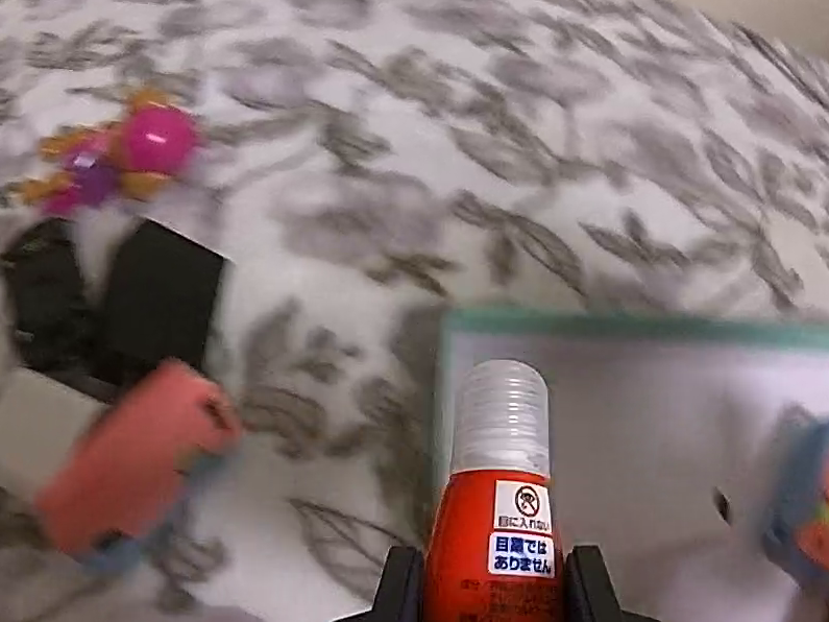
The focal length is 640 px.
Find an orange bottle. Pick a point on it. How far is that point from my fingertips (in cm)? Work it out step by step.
Where the fingertips would meet: pixel (486, 569), depth ≈ 13.1 cm
Orange bottle: pixel (492, 609), depth ≈ 10.6 cm
Forward = object depth − fingertip depth = 10.6 − 13.1 = -2.5 cm
Right of the fingertips ≈ 0.1 cm
Down from the fingertips ≈ 0.1 cm
Total distance = √(forward² + right² + down²) = √((-2.5)² + 0.1² + 0.1²) = 2.5 cm
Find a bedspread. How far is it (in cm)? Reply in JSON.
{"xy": [423, 129], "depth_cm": 29.1}
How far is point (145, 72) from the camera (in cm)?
28.3
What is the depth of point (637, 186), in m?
0.30
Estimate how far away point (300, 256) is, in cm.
25.0
